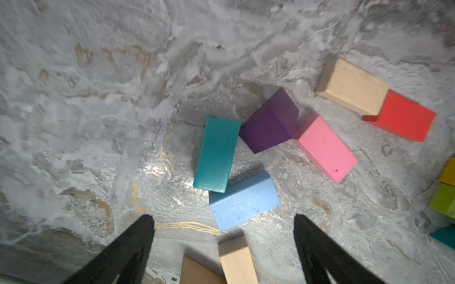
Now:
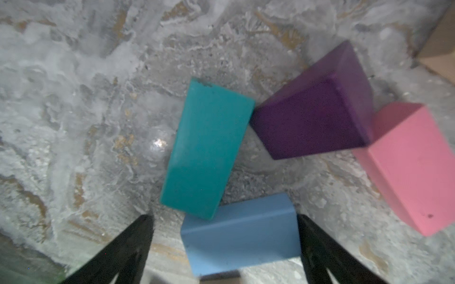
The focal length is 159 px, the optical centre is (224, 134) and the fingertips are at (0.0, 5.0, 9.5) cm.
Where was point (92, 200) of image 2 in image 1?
[143, 198]
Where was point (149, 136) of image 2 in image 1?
[181, 150]
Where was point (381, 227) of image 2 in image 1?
[320, 184]
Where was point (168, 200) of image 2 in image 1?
[198, 184]
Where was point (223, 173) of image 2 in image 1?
[228, 164]
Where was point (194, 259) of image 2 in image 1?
[219, 219]
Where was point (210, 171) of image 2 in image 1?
[221, 163]
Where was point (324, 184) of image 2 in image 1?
[284, 164]
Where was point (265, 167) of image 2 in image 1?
[250, 159]
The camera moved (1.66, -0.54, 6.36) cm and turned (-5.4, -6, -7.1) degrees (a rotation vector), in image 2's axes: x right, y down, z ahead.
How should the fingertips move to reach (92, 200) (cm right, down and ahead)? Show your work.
Match in image 1: (143, 198)
Lens distortion: small
With the camera's turn undone = (143, 198) rotated by (5.4, 6, 7.1) degrees = (159, 170)
Disparity in x = 159 - 92 = 67 px
Pixels from centre = 159 - 224 = -65 px
Depth = (focal length * move right - pixels from centre * move ahead) / disparity = (159 * 1.66 - (-65) * 6.36) / 67 = (263.94 - (-413.4)) / 67 = 677.34 / 67 = 10.1 cm
Right of the camera ≈ -8.3 cm
Down from the camera ≈ 3.9 cm
From the fingertips = (right, down, depth) - fingertips = (-8.3, 3.9, 10.1) - (0.0, 5.0, 9.5) = (-8.3, -1.1, 0.6) cm
Between the fingers? no
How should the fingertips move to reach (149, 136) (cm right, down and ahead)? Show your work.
Match in image 1: (181, 150)
Lens distortion: small
With the camera's turn undone = (181, 150) rotated by (5.4, 6, 7.1) degrees = (198, 131)
Disparity in x = 198 - 149 = 49 px
Pixels from centre = 198 - 224 = -26 px
Depth = (focal length * move right - pixels from centre * move ahead) / disparity = (159 * 1.66 - (-26) * 6.36) / 49 = (263.94 - (-165.36)) / 49 = 429.3 / 49 = 8.8 cm
Right of the camera = (x - centre x) * depth / focal length = (149 - 224) * 8.8 / 159 = -4.2 cm
Down from the camera = (y - centre y) * depth / focal length = (136 - 134) * 8.8 / 159 = 0.1 cm
From the fingertips = (right, down, depth) - fingertips = (-4.2, 0.1, 8.8) - (0.0, 5.0, 9.5) = (-4.2, -4.9, -0.7) cm
Between the fingers? no
